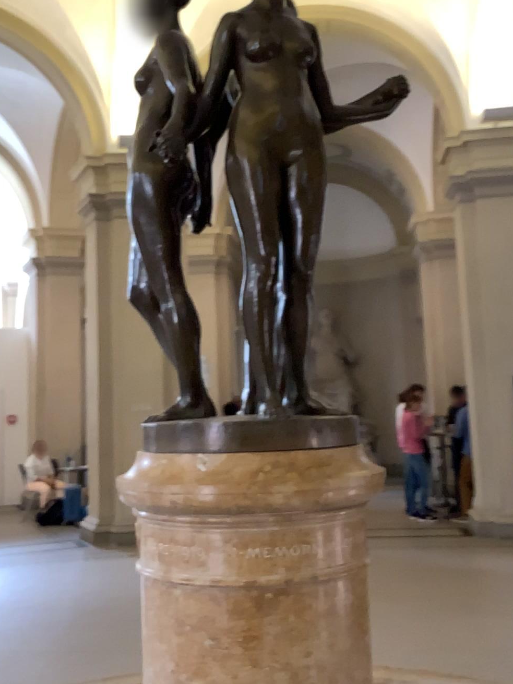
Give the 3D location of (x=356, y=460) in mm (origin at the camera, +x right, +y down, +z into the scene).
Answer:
(187, 221, 1591)

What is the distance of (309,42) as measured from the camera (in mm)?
1673

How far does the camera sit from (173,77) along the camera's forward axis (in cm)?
169

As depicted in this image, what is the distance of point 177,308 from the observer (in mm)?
1687

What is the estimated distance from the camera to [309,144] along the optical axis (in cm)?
161

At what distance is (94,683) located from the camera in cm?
241

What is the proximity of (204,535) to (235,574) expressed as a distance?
86 mm

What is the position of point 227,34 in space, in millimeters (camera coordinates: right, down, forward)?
(-57, -614, 1649)

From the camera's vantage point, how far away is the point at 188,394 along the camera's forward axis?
168 cm

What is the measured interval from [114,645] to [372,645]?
2.74ft

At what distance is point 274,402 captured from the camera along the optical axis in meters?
1.65

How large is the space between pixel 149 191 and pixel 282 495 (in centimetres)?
65

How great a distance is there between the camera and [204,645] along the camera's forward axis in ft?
4.93

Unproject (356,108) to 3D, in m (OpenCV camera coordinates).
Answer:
(0.22, -0.51, 1.83)

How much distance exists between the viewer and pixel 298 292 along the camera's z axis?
164 cm
